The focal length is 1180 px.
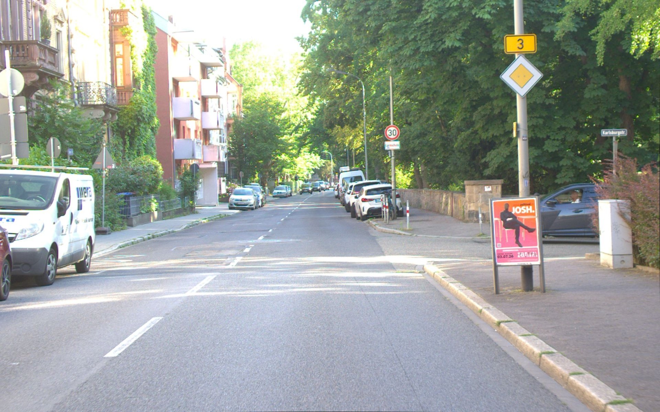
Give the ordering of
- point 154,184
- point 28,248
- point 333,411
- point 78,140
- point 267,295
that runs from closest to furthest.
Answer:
1. point 333,411
2. point 267,295
3. point 28,248
4. point 78,140
5. point 154,184

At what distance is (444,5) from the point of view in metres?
37.6

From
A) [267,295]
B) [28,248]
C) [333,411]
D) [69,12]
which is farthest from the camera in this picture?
[69,12]

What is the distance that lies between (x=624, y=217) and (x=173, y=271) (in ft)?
27.1

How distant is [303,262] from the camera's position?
2431cm

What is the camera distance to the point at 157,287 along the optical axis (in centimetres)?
1810

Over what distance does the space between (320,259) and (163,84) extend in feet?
151

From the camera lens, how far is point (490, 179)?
160 ft

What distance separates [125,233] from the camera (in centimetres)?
3933

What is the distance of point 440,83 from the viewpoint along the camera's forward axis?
53669mm

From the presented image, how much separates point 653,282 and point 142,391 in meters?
9.38

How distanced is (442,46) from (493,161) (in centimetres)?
1134

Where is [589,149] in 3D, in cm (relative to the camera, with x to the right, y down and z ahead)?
(968, -192, 4349)

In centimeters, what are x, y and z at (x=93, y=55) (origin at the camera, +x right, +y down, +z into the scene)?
(-1018, -633, 5119)

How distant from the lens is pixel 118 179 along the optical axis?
138 feet

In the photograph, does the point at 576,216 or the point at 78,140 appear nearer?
the point at 576,216

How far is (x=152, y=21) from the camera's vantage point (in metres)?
65.4

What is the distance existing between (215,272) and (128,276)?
159 cm

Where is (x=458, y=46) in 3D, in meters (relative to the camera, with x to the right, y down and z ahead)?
(4.22, -5.00, 38.18)

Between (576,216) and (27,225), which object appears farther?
(576,216)

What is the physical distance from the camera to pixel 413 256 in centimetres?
2643

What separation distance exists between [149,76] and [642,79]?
26239 mm

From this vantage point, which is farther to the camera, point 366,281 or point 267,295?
point 366,281
